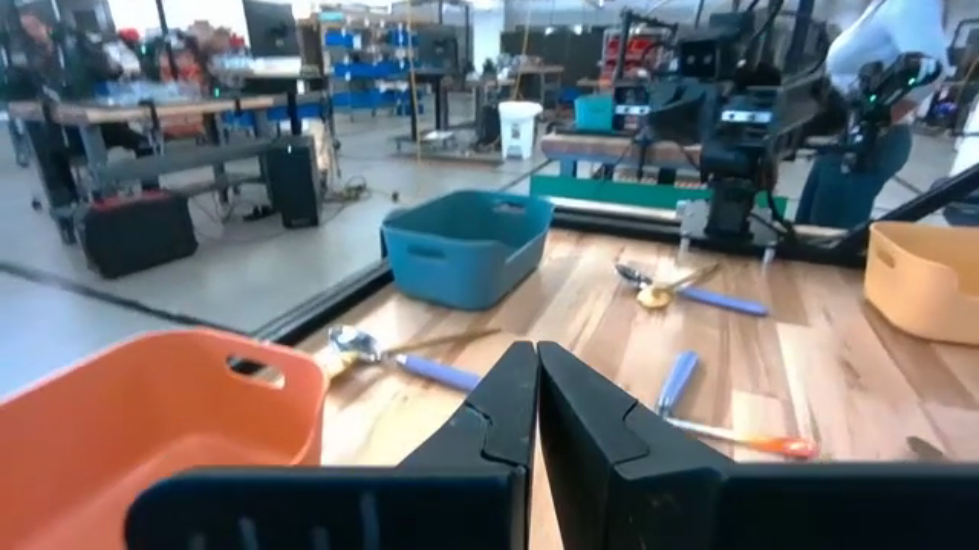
[request] does the handle seen at x=456, y=379 fall within 0.63 m of gripper tips
[reply] yes
